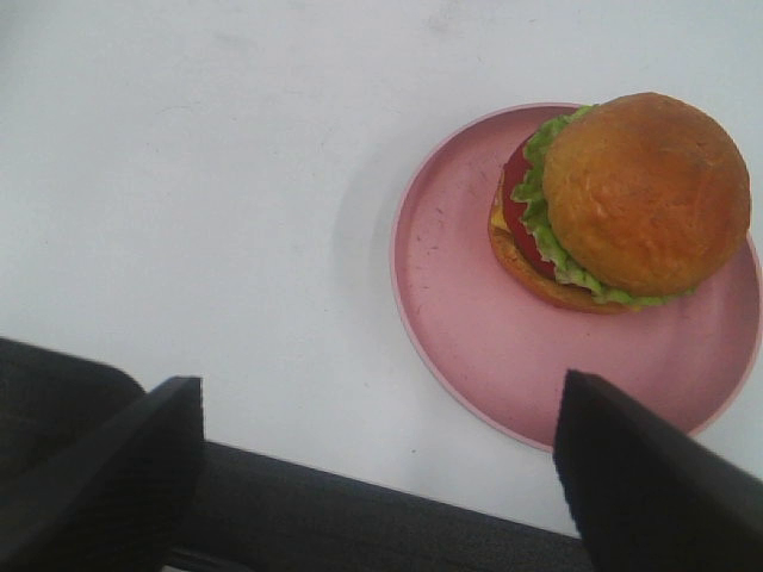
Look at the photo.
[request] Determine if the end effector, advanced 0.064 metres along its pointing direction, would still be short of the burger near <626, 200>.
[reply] Yes
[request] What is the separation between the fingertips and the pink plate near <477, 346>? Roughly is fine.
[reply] Roughly 0.22 metres
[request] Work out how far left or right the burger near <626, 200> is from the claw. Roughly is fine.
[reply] 0.11 metres right
